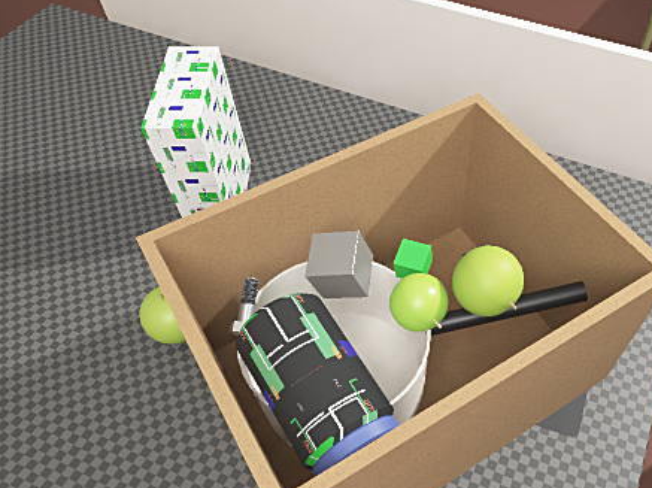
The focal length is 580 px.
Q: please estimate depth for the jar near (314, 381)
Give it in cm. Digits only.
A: 47.5
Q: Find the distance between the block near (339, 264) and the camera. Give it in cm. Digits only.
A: 59.7
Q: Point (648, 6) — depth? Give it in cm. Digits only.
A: 231.2
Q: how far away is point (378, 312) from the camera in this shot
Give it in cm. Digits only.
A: 72.7
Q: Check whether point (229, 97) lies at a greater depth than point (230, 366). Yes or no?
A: yes
